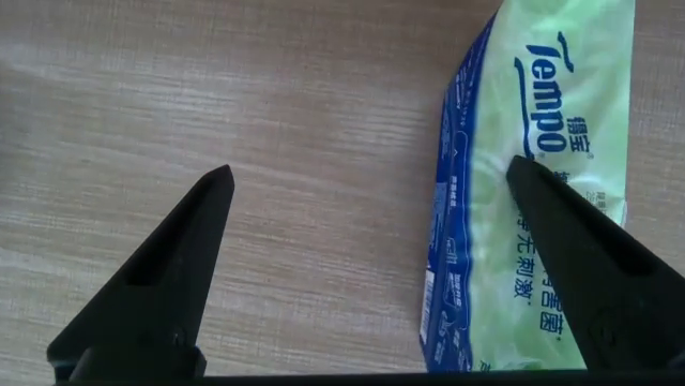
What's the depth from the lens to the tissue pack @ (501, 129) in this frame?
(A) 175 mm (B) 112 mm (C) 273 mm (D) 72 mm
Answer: B
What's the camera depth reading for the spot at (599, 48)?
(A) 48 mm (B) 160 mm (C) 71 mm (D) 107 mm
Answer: D
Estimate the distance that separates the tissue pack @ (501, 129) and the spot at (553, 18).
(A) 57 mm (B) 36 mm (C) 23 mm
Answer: B
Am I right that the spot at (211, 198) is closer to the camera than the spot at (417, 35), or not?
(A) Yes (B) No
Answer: A
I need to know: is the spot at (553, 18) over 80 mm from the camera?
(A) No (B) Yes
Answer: B
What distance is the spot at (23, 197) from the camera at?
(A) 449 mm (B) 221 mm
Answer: B
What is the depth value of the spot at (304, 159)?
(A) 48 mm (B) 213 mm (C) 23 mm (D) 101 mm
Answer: B
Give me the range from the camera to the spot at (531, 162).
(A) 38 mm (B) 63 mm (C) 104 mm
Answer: C
